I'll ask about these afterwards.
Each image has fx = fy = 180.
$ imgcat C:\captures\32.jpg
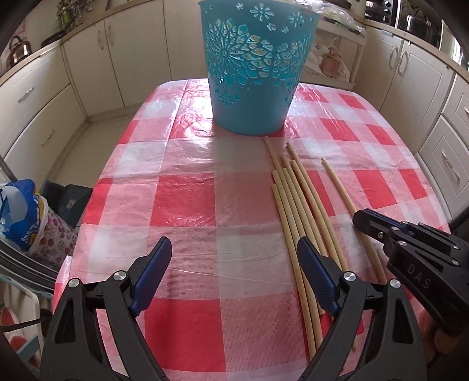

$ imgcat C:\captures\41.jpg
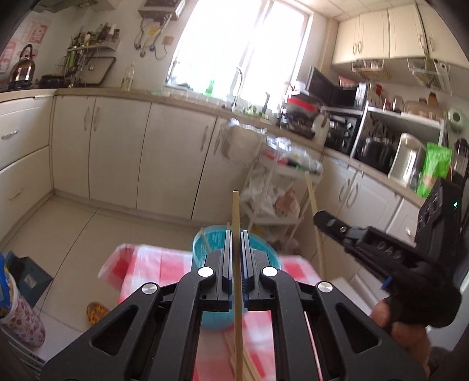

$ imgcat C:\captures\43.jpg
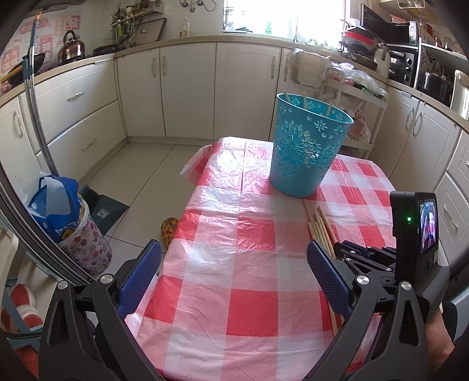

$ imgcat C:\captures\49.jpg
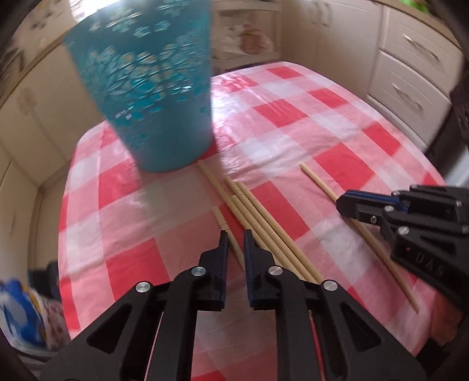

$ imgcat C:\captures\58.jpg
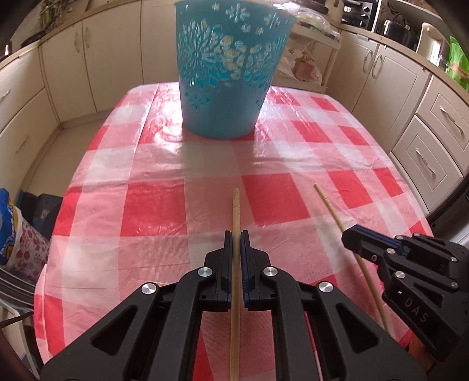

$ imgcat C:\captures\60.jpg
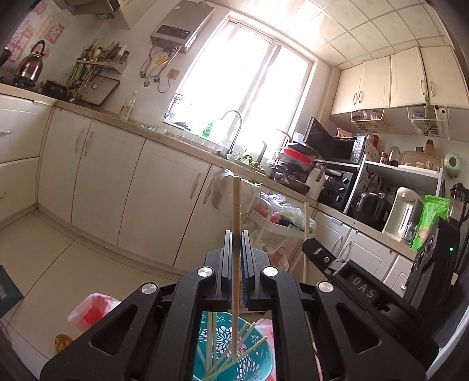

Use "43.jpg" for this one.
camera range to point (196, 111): 107.1 centimeters
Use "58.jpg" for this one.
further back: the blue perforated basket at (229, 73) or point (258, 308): the blue perforated basket at (229, 73)
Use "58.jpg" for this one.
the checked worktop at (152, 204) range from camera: 14.1 centimeters
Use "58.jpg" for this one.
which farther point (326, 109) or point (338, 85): point (338, 85)
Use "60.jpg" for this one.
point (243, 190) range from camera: 81.6 centimeters
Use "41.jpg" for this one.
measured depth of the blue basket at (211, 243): 27.1 centimeters
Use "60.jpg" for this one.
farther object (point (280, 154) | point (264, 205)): point (280, 154)
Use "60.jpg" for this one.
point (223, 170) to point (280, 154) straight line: 59.4 centimeters
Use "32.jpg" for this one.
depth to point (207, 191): 16.0 centimeters
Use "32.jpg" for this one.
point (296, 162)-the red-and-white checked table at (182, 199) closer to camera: the red-and-white checked table at (182, 199)
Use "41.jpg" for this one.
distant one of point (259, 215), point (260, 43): point (260, 43)
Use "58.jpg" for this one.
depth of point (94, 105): 79.8 centimeters
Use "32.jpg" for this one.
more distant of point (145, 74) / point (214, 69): point (145, 74)
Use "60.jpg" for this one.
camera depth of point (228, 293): 7.0 centimeters
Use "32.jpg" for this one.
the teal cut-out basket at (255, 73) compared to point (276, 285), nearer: point (276, 285)
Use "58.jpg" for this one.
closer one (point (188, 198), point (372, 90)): point (188, 198)
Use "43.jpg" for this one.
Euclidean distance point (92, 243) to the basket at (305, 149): 68.1 centimeters
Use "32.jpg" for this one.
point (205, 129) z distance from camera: 21.4 centimeters
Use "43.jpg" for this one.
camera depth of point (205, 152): 52.3 centimeters
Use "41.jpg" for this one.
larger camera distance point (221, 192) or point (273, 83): point (273, 83)
